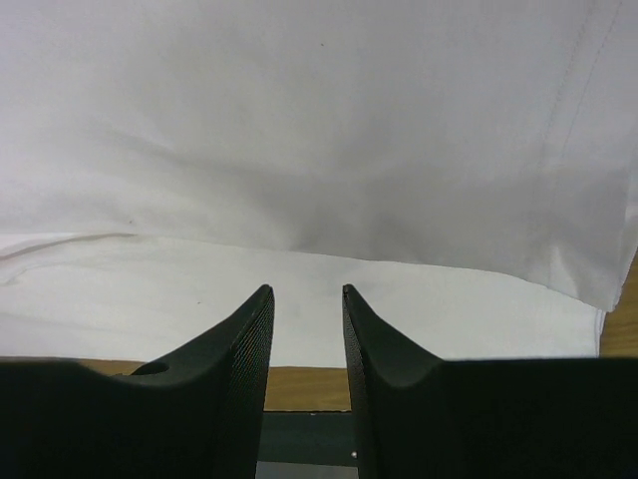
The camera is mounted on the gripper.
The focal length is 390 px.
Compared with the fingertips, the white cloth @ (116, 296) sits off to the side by 12.7 centimeters left.
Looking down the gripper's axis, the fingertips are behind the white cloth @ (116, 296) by 5.5 centimeters.
